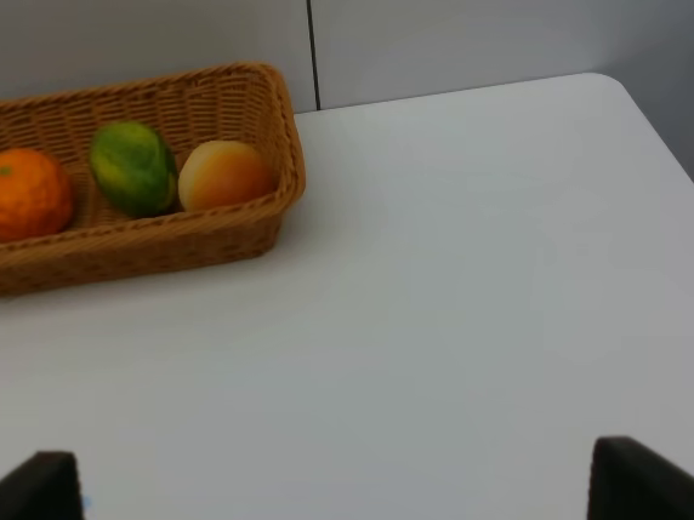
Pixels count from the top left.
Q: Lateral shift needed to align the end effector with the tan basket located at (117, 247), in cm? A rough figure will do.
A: The side offset from the fingertips to the tan basket located at (117, 247) works out to 13 cm left.
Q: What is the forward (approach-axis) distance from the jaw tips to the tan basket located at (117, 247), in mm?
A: The tan basket located at (117, 247) lies ahead of the gripper tips, along the gripper axis, by 371 mm.
